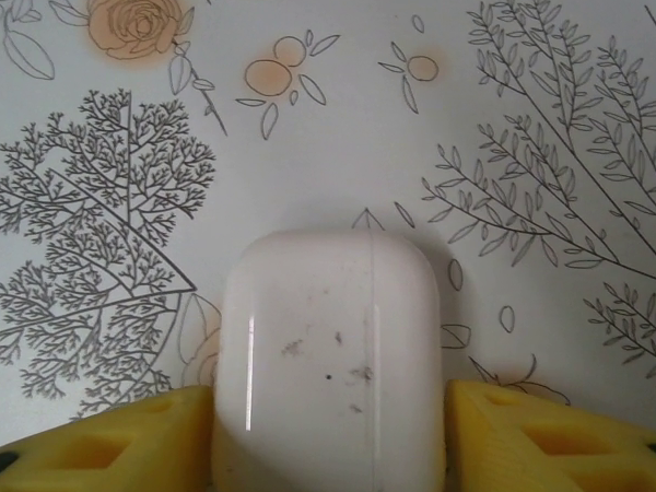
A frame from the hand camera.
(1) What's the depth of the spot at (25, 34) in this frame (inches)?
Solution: approx. 4.6 in
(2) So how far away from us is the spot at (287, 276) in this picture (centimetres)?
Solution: approx. 8.2 cm
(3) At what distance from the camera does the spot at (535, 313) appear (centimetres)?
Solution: approx. 10.2 cm
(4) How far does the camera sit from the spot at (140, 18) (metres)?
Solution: approx. 0.119 m
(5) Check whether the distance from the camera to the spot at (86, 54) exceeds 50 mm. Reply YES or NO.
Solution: YES
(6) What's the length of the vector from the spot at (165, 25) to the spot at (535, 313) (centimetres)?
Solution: approx. 12.4 cm
